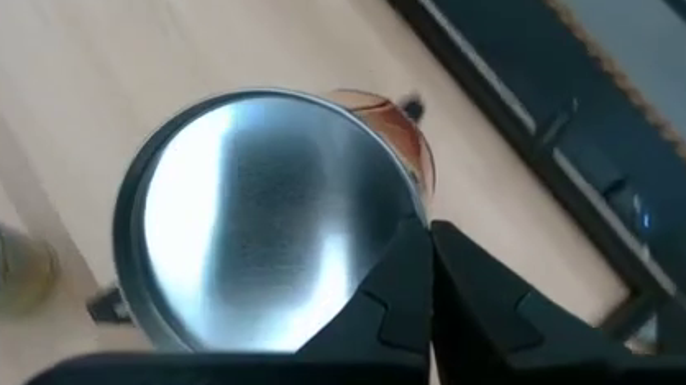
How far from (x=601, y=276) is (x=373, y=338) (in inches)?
14.13

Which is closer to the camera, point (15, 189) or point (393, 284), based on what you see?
point (393, 284)

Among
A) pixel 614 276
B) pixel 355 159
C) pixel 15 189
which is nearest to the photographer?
pixel 355 159

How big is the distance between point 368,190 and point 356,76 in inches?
9.35

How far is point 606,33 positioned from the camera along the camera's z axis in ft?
4.437

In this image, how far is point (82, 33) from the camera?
0.333 m

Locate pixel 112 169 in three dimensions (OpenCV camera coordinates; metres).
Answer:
(-0.133, -0.014, 0.310)

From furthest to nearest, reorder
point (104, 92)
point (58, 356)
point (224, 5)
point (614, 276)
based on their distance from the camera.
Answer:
point (58, 356) → point (614, 276) → point (224, 5) → point (104, 92)

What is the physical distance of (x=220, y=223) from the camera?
12.8cm

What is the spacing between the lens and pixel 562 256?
0.368 m

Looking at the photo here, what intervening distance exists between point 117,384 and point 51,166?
12.39 inches

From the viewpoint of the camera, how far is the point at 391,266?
8.3 centimetres

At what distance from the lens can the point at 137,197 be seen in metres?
0.129

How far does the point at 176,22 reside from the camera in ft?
1.122

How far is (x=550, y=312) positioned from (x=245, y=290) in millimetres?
78

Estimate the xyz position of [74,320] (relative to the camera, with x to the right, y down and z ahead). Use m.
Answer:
(-0.209, 0.100, 0.424)

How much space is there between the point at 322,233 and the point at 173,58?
0.824 feet

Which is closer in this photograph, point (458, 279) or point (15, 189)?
point (458, 279)

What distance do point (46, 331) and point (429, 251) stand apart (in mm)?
421

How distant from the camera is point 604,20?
136.4cm

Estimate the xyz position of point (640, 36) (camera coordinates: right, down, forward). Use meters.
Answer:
(0.807, -0.421, 1.357)

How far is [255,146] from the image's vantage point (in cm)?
12.7

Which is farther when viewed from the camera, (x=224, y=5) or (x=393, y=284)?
(x=224, y=5)
